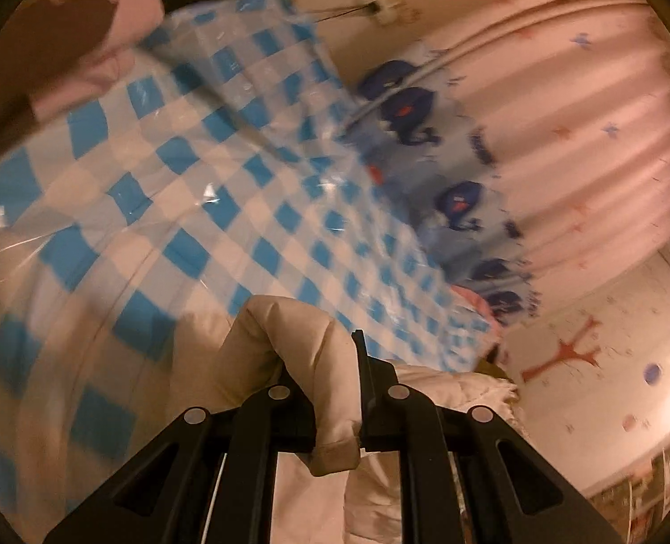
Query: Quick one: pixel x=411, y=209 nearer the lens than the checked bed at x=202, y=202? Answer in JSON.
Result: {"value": false}
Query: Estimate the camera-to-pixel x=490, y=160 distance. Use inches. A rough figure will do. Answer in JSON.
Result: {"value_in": 35}
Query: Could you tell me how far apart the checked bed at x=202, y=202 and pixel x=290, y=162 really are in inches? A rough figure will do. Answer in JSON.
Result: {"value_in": 9}
